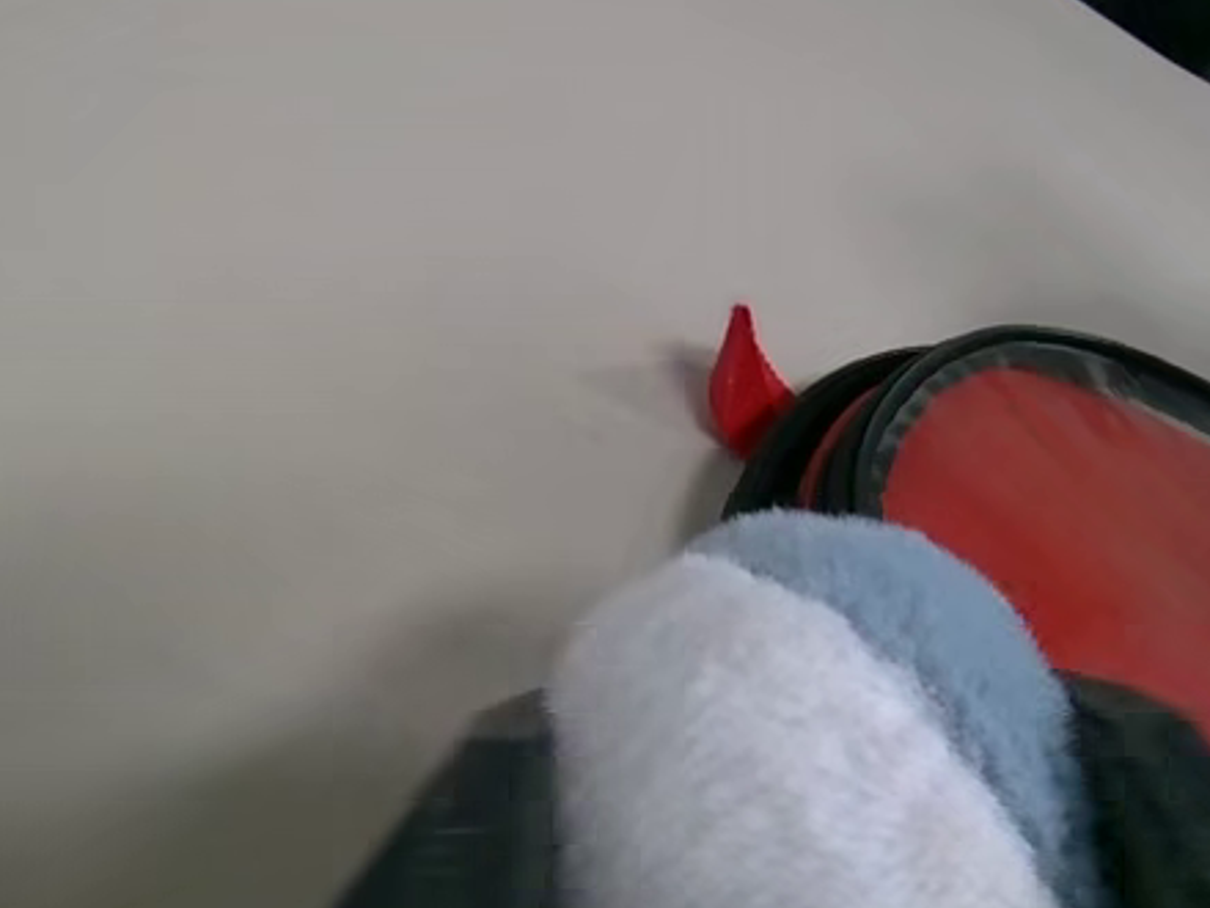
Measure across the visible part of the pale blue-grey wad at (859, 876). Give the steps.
True size ≈ 3.6 cm
Opposite edges: (562, 886), (1095, 869)
Apparent size = sqrt((1095 - 562)^2 + (886 - 869)^2) = 533 px
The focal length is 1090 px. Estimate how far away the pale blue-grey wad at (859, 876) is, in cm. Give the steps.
Distance = focal length * true size / apparent size = 1090 * 3.6 / 533 = 7.4 cm
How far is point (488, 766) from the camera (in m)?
0.08
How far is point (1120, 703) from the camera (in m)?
0.08
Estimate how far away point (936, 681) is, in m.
0.08
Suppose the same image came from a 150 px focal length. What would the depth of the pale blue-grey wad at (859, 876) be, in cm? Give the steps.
Distance = focal length * true size / apparent size = 150 * 3.6 / 533 = 1.0 cm
